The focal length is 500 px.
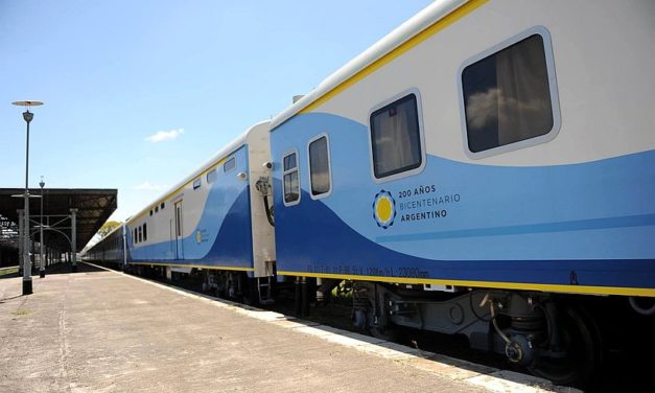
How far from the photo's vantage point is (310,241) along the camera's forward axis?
716cm

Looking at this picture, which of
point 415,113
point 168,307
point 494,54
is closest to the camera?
point 494,54

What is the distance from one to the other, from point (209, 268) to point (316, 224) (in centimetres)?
601

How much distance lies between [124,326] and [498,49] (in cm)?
657

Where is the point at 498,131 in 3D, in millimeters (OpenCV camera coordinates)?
(1370, -522, 4031)

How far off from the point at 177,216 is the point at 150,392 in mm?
11772

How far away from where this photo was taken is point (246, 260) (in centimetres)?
960

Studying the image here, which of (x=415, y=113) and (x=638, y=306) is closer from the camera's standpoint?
(x=638, y=306)

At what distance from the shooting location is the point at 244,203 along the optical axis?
31.4 feet

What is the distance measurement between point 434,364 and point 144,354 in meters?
3.21

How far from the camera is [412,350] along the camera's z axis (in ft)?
16.7

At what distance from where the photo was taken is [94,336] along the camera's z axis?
6.98 meters

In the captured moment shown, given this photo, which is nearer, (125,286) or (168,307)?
(168,307)

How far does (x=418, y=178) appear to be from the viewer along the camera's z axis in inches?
193

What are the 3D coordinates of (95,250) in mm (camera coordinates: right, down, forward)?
(-29518, 6848, 64188)

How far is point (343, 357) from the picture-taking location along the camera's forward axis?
16.1ft

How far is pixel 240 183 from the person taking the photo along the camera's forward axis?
983 centimetres

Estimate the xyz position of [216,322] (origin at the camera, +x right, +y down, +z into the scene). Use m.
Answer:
(-1.64, 1.87, 7.48)

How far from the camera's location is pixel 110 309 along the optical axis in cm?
984

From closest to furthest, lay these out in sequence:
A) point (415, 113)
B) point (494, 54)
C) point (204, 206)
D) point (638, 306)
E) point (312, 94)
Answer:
1. point (638, 306)
2. point (494, 54)
3. point (415, 113)
4. point (312, 94)
5. point (204, 206)

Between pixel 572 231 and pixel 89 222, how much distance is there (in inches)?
2389

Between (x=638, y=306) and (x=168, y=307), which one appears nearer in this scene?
(x=638, y=306)

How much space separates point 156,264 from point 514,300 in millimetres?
17760
